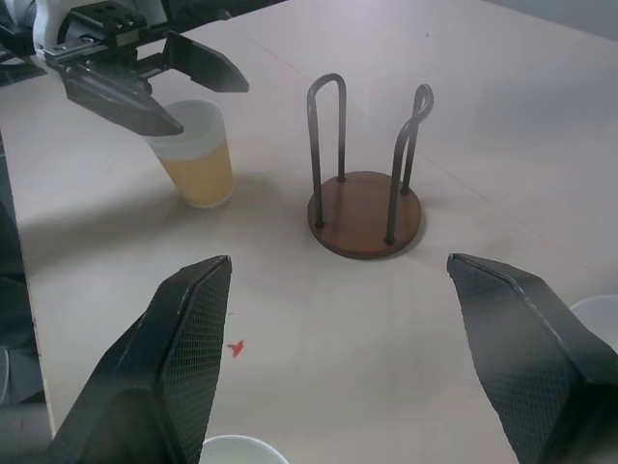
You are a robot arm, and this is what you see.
[INFO] camera depth of point (x=251, y=195): 38 centimetres
[INFO] point (x=471, y=170) depth value: 39 centimetres
[INFO] farther from viewpoint point (x=115, y=351) vs point (x=338, y=307): point (x=338, y=307)
[INFO] point (x=491, y=216) farther than point (x=282, y=318) by: 5 centimetres
[INFO] camera depth of point (x=550, y=222): 34 centimetres
